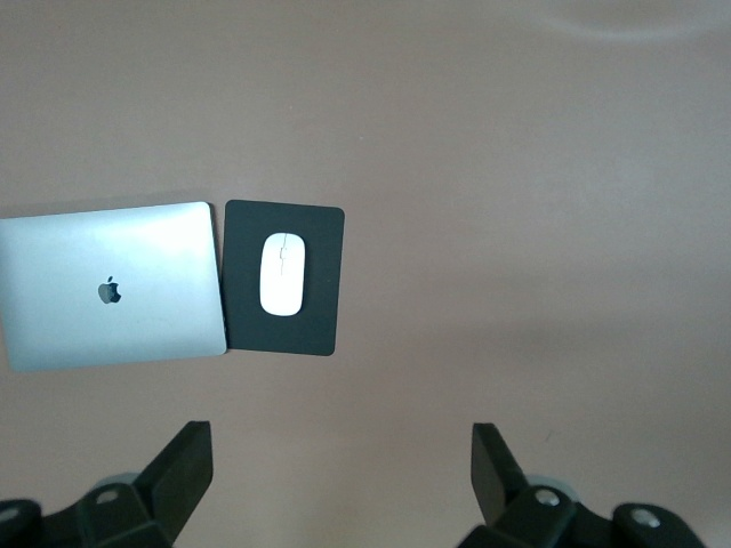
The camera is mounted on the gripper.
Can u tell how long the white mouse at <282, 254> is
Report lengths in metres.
0.113 metres

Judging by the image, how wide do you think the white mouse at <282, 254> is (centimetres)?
5.8 centimetres

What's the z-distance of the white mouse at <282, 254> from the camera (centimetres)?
60.0 centimetres

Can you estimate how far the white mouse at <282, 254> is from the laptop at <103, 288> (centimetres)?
25.0 centimetres

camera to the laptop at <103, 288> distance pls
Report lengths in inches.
23.6 inches

